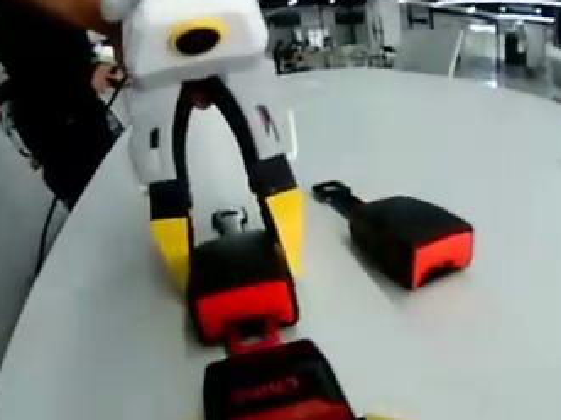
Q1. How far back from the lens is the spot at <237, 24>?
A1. 15.1 cm.

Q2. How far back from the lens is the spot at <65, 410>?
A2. 12.9 cm.

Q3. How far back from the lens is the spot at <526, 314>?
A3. 15.4 cm.

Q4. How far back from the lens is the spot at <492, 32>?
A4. 452.3 cm.

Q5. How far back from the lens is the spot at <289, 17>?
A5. 553.4 cm.

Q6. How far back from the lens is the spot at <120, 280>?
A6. 22.6 cm.

